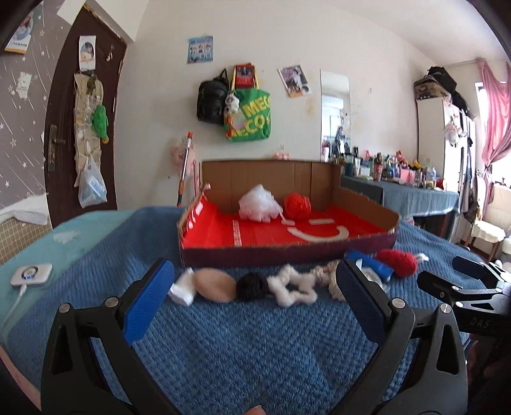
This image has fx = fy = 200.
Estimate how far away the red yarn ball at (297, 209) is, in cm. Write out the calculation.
Real span ~ 6.4 cm
Endpoints: (297, 193), (297, 219)
Span in pixels = 219 - 193 = 26 px
Distance from the camera = focal length * real span / span in pixels = 200 * 6.4 / 26 = 49.2 cm
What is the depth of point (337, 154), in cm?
156.2
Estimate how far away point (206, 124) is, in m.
1.383
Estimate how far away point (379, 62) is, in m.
1.365
